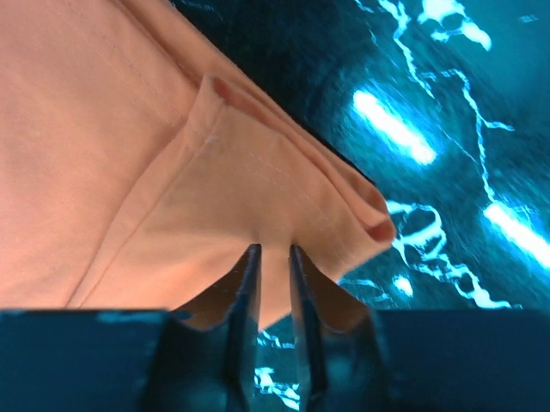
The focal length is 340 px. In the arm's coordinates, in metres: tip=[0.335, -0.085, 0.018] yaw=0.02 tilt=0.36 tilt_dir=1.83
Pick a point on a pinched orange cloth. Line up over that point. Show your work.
Pinched orange cloth: at (149, 163)
Spot straight below the gripper: (275, 248)
Gap right in the image ≈ -0.050 m
Gap up in the image ≈ 0.040 m
Image right, in the arm's axes = (cos(yaw), sin(yaw)) = (cos(0.02), sin(0.02)) = (1.000, 0.020)
Image up, in the arm's axes = (-sin(yaw), cos(yaw)) = (-0.020, 1.000)
Move = gap right · image right + gap up · image up = -0.050 · (1.000, 0.020) + 0.040 · (-0.020, 1.000) = (-0.051, 0.039) m
New position = tip + move = (0.335, -0.085) + (-0.051, 0.039) = (0.284, -0.046) m
Length of the move = √((-0.051)² + 0.039²) = 0.064 m
Lined up before the move (within 0.02 m)? 0.064 ≥ 0.02, so no
